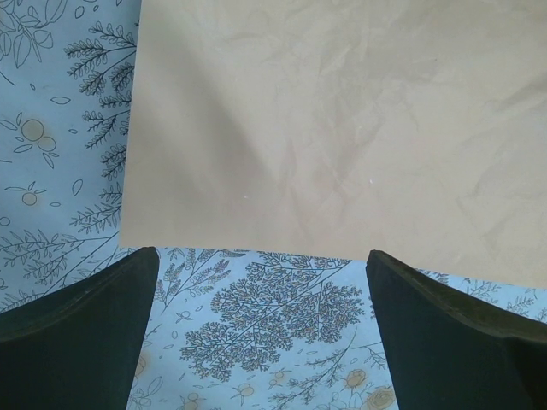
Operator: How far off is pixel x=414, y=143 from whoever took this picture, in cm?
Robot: That's 24.1cm.
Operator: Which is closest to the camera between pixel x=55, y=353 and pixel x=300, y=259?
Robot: Pixel x=55, y=353, it seems.
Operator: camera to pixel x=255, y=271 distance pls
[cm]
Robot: Estimated at 26.0cm.
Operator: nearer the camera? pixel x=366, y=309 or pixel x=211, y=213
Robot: The closer one is pixel x=211, y=213.
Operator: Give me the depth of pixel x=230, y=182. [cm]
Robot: It's roughly 23.3cm from the lens.
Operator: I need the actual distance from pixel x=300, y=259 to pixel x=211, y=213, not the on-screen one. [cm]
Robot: Roughly 7.1cm in a straight line.
